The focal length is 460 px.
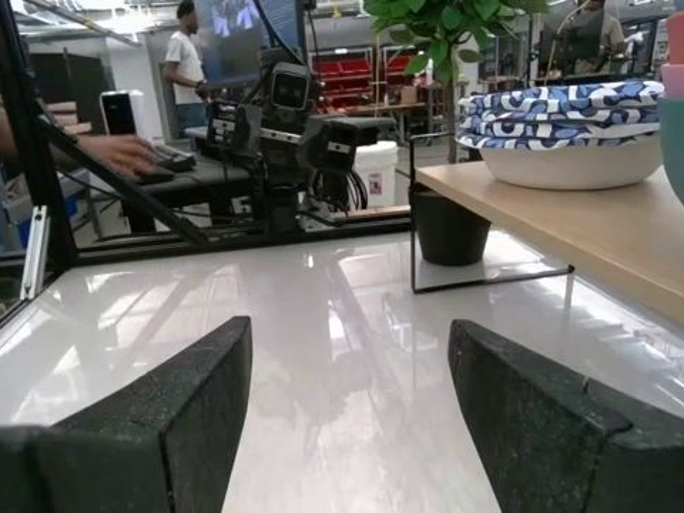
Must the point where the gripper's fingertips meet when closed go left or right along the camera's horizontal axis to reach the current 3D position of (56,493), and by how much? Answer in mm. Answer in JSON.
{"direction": "left", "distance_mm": 25}

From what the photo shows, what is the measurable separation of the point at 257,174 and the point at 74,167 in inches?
12.04

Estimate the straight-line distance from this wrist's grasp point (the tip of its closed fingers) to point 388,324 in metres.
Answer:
0.38

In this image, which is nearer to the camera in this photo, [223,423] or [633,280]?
[223,423]

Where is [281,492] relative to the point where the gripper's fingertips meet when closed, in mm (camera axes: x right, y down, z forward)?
(-41, 131, 180)

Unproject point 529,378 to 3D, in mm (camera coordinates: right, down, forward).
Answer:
(30, 19, 75)

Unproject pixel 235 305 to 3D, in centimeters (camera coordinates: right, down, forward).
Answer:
(-13.1, 6.0, 55.6)

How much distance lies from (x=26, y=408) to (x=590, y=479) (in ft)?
1.49

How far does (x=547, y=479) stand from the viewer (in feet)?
0.23

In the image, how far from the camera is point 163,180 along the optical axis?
1.00 metres

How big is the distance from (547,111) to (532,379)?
1.067 feet

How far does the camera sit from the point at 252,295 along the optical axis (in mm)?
582

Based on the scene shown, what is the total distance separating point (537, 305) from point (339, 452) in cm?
28.7

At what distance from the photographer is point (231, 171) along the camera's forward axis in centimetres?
98.9

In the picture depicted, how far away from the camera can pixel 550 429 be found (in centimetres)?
7.0

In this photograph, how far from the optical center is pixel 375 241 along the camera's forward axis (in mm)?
755

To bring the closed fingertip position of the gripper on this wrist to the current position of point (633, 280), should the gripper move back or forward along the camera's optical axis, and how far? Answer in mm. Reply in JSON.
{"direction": "forward", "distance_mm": 112}

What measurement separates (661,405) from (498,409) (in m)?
0.34

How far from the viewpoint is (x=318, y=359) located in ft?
1.41

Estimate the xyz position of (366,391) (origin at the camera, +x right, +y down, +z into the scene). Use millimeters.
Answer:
(20, 111, 383)

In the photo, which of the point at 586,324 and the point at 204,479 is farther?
the point at 586,324

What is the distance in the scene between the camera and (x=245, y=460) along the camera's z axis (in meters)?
0.32

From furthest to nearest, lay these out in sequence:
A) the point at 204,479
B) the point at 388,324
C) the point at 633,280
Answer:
the point at 388,324
the point at 633,280
the point at 204,479

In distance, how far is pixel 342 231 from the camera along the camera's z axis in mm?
793

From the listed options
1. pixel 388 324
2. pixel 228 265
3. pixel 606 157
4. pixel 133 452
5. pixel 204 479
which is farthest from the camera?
pixel 228 265
